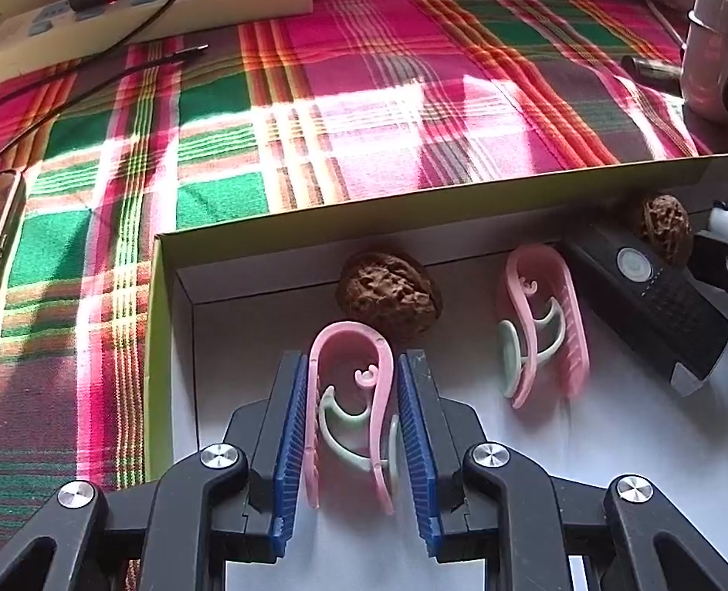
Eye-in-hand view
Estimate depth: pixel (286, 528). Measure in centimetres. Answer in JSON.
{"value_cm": 7.5}
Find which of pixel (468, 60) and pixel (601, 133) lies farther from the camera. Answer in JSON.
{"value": "pixel (468, 60)"}
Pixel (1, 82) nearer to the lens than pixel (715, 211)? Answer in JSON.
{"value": false}
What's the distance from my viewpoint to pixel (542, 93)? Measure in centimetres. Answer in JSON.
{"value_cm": 22.4}
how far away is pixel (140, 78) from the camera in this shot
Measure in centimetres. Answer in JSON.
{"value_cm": 23.0}
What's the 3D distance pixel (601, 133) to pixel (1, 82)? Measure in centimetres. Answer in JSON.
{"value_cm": 38.8}
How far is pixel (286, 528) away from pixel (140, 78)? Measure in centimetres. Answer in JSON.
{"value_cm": 25.3}
